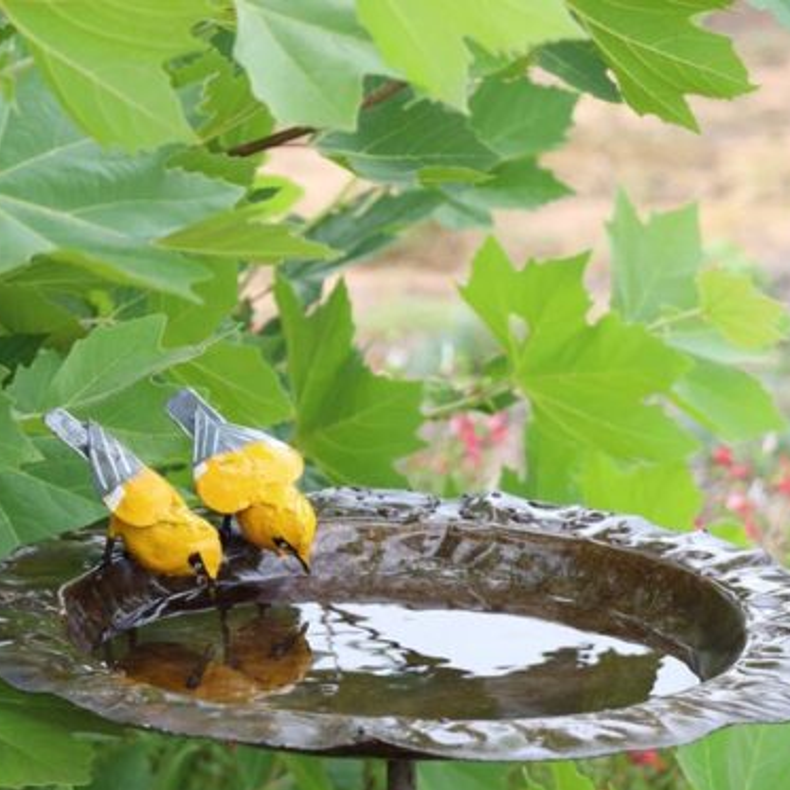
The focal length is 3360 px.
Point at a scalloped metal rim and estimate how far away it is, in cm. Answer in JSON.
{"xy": [755, 687], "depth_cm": 138.5}
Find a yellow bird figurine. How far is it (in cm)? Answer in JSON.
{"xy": [248, 479], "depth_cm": 149.0}
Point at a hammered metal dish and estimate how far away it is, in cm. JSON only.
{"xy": [443, 566], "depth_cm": 160.9}
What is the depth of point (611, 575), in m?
1.578
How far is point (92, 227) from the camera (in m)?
1.217
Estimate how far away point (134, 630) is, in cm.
152.7
